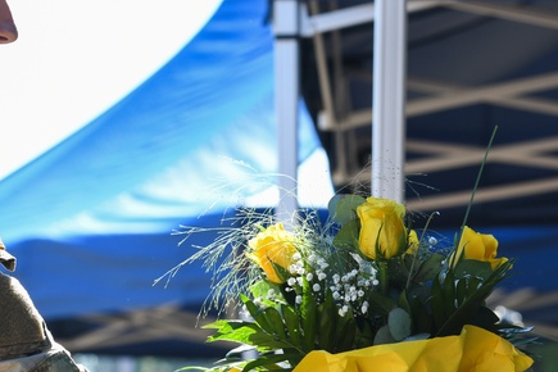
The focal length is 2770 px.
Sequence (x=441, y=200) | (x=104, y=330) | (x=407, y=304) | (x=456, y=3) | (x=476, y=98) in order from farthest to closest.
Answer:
(x=104, y=330) > (x=441, y=200) > (x=476, y=98) > (x=456, y=3) > (x=407, y=304)

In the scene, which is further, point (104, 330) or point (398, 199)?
point (104, 330)

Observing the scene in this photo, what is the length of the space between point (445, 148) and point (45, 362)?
8.07 metres

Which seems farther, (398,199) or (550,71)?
(550,71)

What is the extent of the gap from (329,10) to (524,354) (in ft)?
14.2

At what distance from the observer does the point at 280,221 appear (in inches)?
251

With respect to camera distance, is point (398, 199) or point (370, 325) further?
point (398, 199)

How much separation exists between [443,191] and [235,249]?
7.80 m

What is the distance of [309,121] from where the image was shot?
11363mm

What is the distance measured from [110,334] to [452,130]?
709cm

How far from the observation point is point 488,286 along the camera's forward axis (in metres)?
5.45

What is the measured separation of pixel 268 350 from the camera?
5470mm

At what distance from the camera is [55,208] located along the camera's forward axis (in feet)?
39.3

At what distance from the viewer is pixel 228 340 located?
5693mm

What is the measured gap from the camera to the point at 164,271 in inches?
434

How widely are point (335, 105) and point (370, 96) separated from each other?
1.83 feet

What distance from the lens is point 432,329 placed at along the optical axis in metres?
5.39

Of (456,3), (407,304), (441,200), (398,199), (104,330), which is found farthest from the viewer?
(104,330)

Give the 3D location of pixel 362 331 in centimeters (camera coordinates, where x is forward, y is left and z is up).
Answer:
(539, -16, -28)

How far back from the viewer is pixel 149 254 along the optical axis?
37.3ft

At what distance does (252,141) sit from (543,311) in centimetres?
1096

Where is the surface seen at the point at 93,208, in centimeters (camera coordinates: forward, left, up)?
(1176, 79, -10)

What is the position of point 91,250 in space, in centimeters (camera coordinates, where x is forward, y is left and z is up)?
(1145, 77, -27)
